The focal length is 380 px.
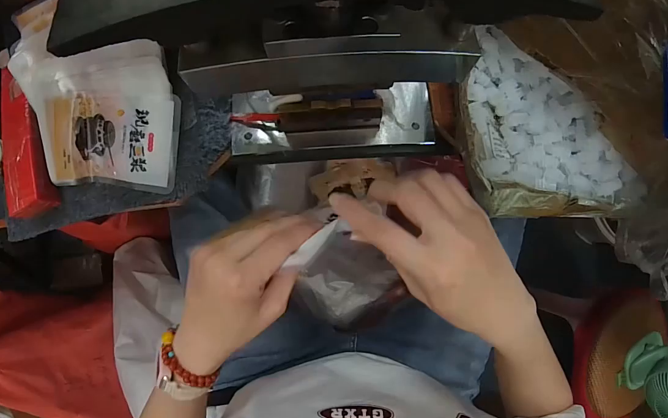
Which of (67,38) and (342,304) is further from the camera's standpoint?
(342,304)

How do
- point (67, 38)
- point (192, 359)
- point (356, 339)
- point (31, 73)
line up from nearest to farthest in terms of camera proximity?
point (67, 38) → point (192, 359) → point (31, 73) → point (356, 339)

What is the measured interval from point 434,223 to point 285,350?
377mm

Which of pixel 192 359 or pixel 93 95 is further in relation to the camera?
pixel 93 95

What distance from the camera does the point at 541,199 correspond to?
338mm

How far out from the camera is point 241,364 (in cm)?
48.1

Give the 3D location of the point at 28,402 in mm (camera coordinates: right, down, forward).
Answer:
(-474, 298, 385)

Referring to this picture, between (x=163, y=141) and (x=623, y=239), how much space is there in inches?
23.77

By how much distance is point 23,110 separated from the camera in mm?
343

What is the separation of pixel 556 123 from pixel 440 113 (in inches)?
5.23

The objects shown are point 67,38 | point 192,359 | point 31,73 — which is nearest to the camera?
point 67,38

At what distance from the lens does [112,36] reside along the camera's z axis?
0.432ft

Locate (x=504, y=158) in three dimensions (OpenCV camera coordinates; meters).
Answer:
(0.181, -0.055, 0.368)

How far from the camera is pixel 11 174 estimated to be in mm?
332

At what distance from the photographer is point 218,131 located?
0.393 metres

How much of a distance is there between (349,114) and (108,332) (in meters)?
0.774

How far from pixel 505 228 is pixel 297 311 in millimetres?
345

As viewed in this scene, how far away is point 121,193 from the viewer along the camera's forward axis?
38.4cm

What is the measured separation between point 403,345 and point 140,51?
0.507 metres

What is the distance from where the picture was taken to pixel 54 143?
342mm

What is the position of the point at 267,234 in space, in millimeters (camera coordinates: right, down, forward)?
(-46, 17, 257)

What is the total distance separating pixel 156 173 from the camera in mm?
377

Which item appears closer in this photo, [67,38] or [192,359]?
[67,38]
